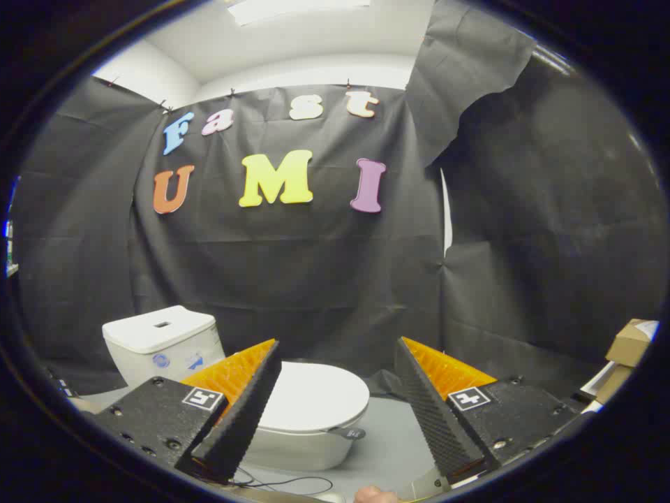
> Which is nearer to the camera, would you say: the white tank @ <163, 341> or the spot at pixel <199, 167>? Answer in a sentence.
It's the white tank @ <163, 341>.
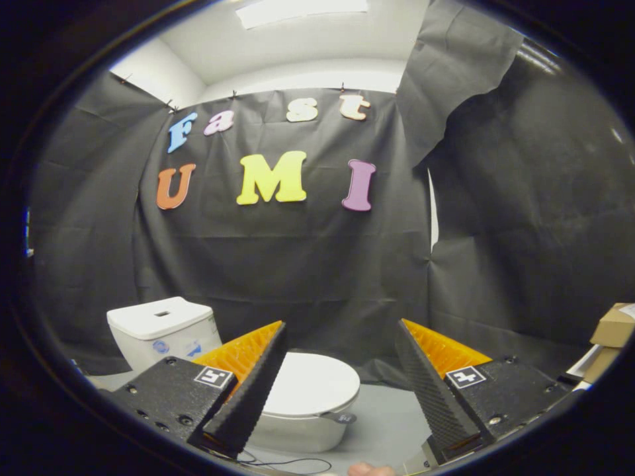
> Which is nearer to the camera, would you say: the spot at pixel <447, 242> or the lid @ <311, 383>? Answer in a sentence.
It's the lid @ <311, 383>.
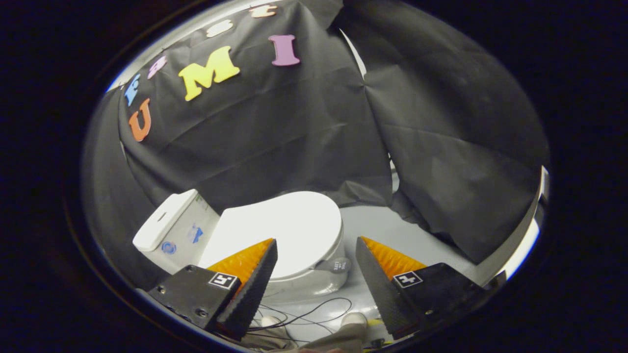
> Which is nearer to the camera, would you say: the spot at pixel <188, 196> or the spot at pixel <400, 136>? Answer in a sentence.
It's the spot at pixel <188, 196>.
